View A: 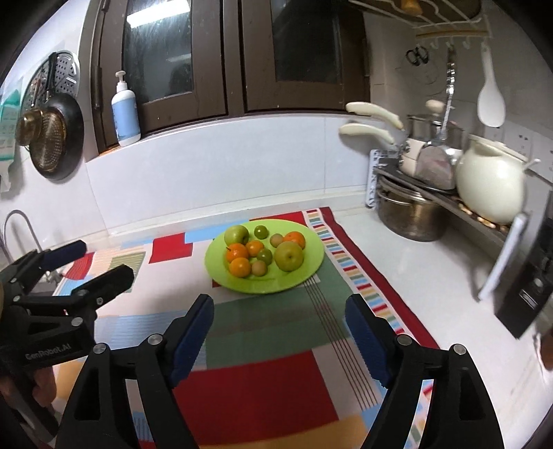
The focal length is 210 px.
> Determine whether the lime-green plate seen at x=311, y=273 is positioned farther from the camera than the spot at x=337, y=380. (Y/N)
Y.
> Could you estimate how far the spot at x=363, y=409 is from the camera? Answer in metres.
0.161
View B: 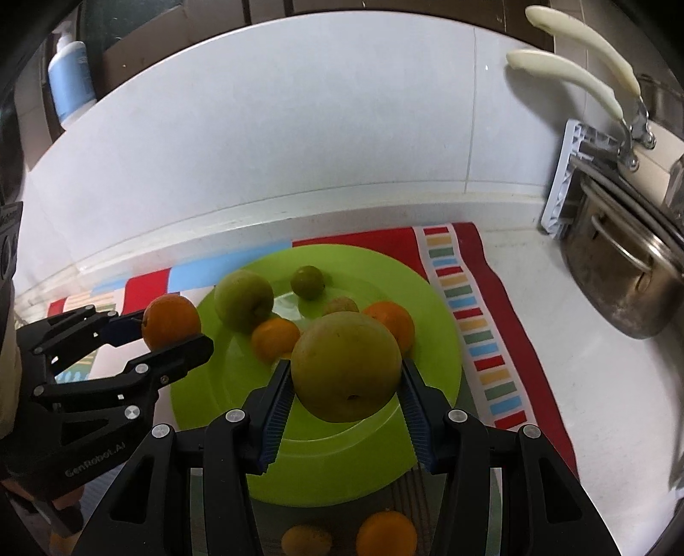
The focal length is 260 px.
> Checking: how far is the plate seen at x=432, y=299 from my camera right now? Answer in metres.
0.199
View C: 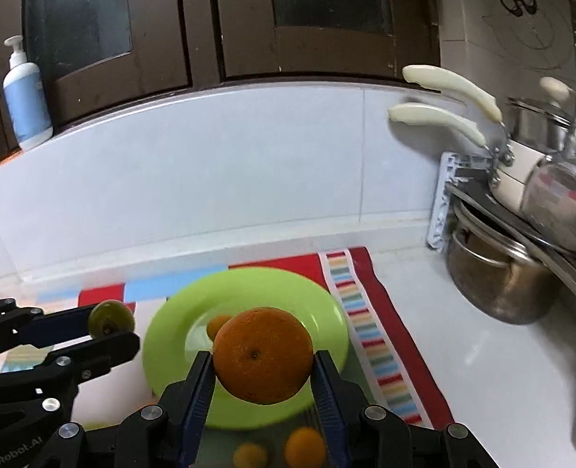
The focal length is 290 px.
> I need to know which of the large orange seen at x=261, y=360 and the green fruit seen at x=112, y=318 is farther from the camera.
green fruit
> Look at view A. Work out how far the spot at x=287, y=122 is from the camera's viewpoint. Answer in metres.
0.422
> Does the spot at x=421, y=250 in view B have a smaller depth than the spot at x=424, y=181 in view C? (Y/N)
Y.
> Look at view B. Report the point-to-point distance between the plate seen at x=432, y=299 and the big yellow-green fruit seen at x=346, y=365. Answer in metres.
0.125
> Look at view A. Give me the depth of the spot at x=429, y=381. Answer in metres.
0.167
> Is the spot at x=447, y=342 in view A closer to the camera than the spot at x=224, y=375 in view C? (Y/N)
N.
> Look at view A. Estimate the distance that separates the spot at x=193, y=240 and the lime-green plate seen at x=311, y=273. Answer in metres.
0.280
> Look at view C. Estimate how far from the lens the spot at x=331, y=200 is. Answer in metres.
0.407
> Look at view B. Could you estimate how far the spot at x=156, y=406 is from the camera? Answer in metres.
0.168
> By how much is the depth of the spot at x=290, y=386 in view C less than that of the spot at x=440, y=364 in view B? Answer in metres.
0.065
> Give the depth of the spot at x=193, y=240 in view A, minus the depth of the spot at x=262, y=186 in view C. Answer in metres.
0.077
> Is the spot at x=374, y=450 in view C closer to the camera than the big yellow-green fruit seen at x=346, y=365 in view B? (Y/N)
Y.
